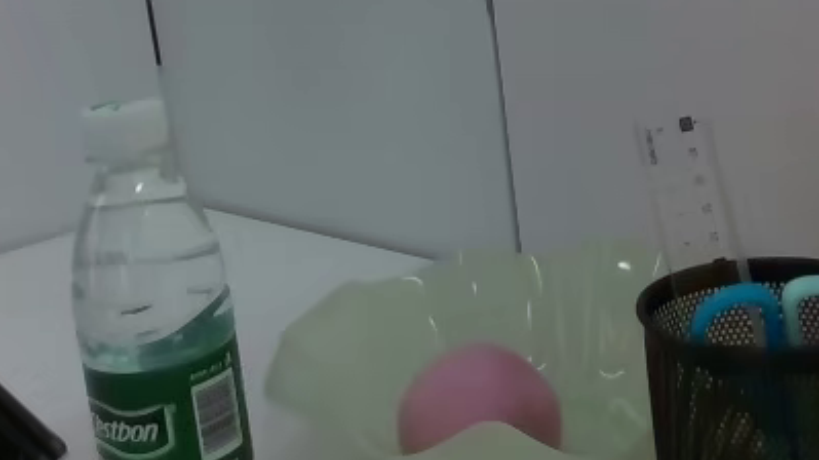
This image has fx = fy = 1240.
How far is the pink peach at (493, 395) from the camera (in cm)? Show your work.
Actual size ≈ 6.3 cm
Edge pixels: (401, 400), (555, 393)
Apparent size = √((555 - 401)² + (400 - 393)²) = 154 px
Depth = focal length · actual size / apparent size = 1240 · 6.3 / 154 = 50.7 cm
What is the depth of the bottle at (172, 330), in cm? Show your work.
Actual size ≈ 5.9 cm
Edge pixels: (79, 345), (236, 321)
Apparent size = √((236 - 79)² + (345 - 321)²) = 159 px
Depth = focal length · actual size / apparent size = 1240 · 5.9 / 159 = 46.0 cm
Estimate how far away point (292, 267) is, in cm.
84.8
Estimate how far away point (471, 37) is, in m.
0.75
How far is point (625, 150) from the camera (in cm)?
67.8
